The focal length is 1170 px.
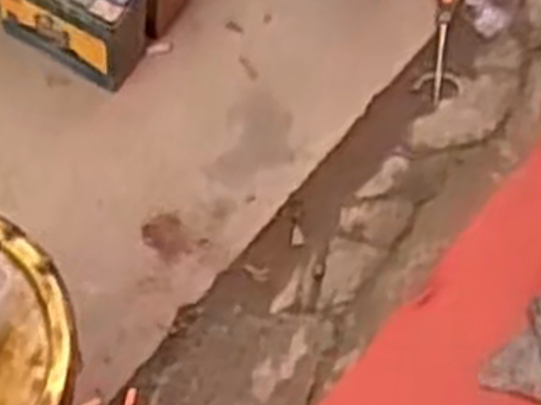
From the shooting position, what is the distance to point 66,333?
1042mm

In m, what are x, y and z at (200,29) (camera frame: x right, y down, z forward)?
(-0.094, -0.228, 1.569)

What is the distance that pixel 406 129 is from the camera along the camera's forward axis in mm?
1553

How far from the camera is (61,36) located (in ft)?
4.77

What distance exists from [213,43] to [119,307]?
38.6cm

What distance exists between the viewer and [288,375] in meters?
1.37

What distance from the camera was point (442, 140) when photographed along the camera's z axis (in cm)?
154.3

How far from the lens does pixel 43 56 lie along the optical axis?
5.017 feet

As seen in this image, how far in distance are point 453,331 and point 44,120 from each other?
1.879 ft

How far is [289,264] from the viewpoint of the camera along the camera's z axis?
4.764 feet

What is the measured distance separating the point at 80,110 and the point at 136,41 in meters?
0.11

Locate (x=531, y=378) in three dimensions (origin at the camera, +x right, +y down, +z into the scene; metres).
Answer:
(0.293, 0.203, 1.388)

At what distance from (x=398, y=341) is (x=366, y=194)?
0.672 feet

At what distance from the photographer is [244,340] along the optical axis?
1394mm

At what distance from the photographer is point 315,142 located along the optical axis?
5.019 feet

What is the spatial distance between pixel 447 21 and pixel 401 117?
0.531ft

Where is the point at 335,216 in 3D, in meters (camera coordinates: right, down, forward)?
(0.078, 0.019, 1.485)

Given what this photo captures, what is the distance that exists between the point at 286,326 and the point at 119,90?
1.241ft
